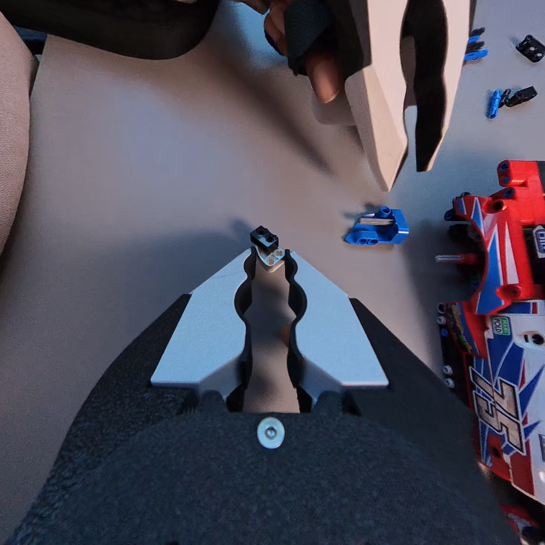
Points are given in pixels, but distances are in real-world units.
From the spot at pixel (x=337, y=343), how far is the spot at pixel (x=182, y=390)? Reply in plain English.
4.8 cm
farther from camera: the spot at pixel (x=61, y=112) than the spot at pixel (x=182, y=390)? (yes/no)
Yes.
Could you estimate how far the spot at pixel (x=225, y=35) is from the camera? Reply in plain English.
About 18.9 cm from the camera.
